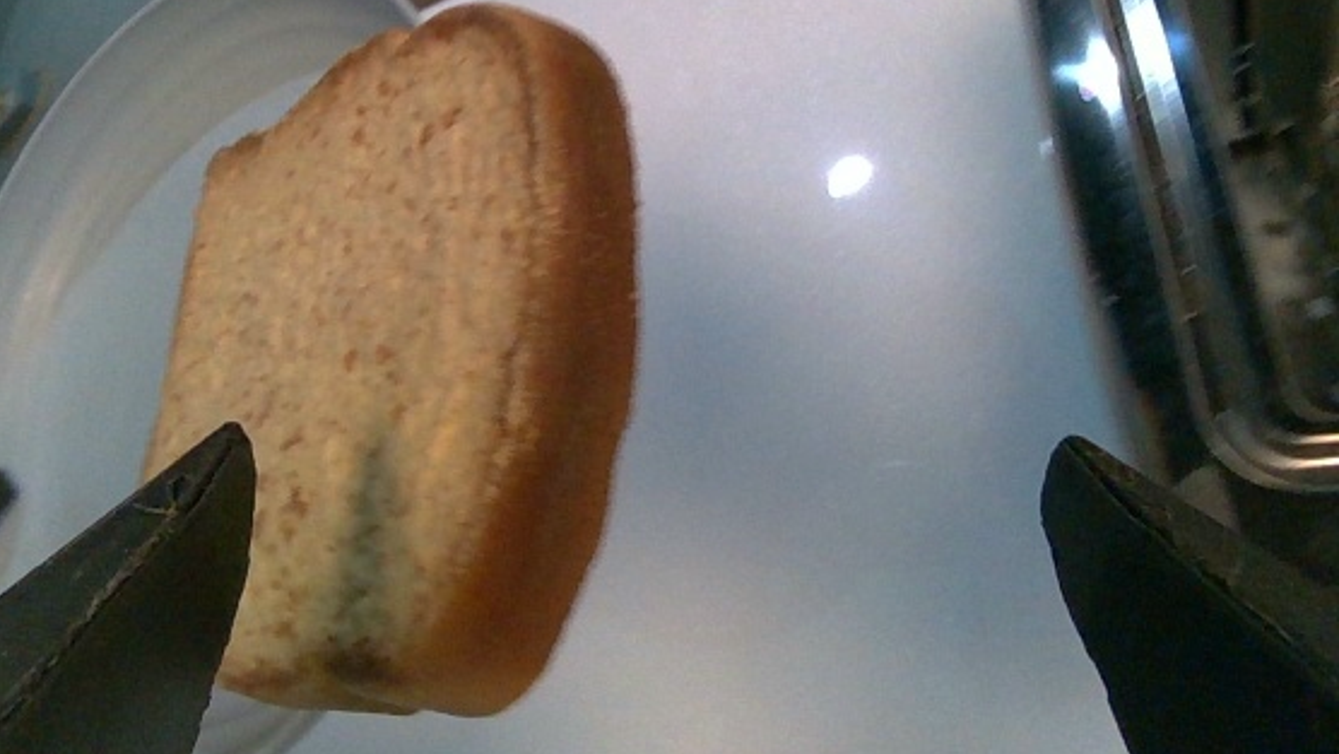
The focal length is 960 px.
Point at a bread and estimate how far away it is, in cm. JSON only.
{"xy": [410, 309], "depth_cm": 13.8}
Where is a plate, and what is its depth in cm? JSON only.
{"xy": [51, 357], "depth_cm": 28.7}
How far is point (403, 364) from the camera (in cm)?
13.5
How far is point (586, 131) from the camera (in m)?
0.129
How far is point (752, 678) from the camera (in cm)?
41.1
